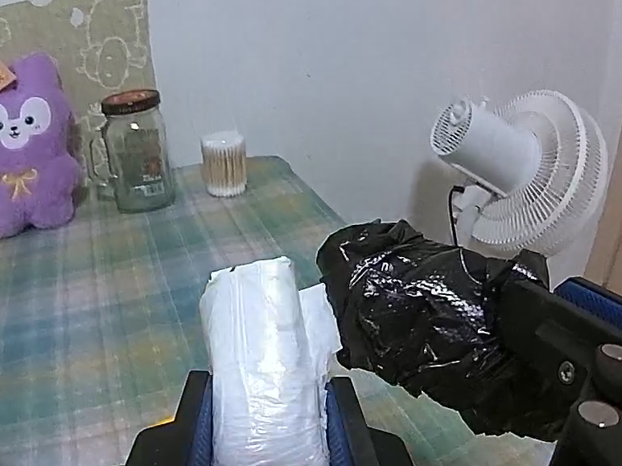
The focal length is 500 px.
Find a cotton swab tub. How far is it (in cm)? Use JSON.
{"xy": [224, 164], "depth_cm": 60.3}
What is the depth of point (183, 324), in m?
0.42
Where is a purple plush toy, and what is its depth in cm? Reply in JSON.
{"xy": [22, 148], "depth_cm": 53.0}
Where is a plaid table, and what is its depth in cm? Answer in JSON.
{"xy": [67, 308], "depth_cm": 44.1}
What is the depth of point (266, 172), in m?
0.69
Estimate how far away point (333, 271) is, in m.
0.15
